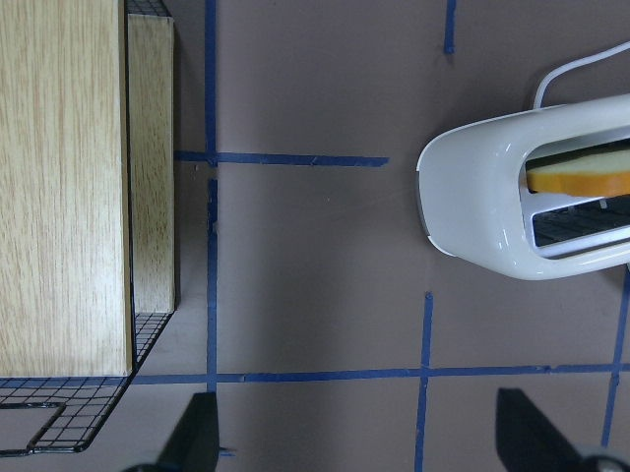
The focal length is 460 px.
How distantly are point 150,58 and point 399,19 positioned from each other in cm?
25.2

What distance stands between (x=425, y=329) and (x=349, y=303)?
95 mm

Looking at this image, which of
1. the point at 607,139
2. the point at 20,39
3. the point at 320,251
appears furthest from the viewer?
the point at 320,251

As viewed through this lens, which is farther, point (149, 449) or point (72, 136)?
point (149, 449)

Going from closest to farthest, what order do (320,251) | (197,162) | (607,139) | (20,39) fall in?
(20,39), (607,139), (197,162), (320,251)

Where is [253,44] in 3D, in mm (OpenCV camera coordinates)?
(-66, -190, 454)

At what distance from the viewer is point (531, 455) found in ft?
0.397

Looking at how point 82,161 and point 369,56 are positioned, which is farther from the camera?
point 369,56

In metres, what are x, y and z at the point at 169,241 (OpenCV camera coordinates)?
(-0.151, 0.006, 0.460)

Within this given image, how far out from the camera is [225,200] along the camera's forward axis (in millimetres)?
472

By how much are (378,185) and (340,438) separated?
29.4 cm

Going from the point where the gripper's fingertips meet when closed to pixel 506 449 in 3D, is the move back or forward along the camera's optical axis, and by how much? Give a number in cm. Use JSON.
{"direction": "back", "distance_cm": 2.3}

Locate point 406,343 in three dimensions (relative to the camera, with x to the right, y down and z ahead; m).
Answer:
(0.099, 0.124, 0.520)

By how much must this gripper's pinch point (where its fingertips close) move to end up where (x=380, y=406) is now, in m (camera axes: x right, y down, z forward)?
(0.059, 0.141, 0.367)

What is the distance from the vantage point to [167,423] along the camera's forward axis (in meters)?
0.500

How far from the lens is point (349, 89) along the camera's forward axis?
0.472m

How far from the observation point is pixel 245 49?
0.454 meters

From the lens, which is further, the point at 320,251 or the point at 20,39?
the point at 320,251

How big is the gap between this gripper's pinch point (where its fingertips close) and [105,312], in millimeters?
208

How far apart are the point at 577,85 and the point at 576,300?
0.812 ft

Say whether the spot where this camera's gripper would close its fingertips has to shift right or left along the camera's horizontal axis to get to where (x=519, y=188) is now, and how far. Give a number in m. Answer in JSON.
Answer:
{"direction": "right", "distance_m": 0.139}

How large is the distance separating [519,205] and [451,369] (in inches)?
10.38

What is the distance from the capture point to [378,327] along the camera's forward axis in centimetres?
51.4

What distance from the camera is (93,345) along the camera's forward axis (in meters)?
0.304

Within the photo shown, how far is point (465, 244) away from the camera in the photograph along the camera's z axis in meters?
0.405

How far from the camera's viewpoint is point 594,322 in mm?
546

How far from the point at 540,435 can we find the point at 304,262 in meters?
0.384
